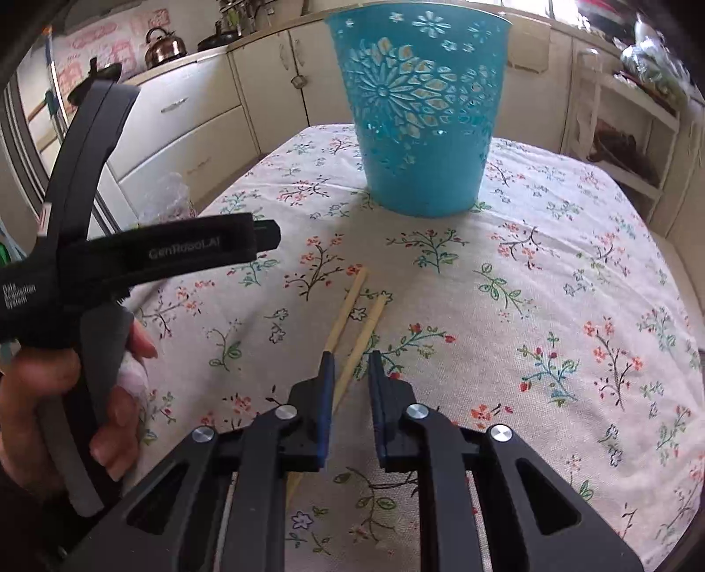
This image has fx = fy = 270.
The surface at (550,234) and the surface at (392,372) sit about 17 centimeters from each other.
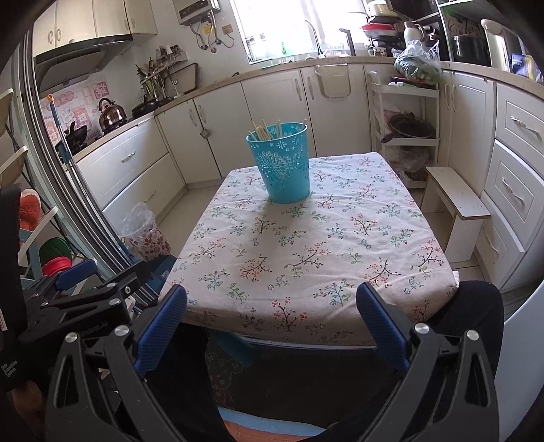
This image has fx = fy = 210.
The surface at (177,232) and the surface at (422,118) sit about 174 centimeters from each other.
